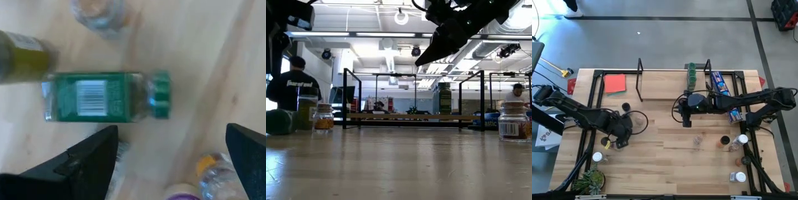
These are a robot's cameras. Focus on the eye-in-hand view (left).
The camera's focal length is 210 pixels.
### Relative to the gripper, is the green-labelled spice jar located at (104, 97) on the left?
yes

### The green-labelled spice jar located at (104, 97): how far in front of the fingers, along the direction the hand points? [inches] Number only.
2.6

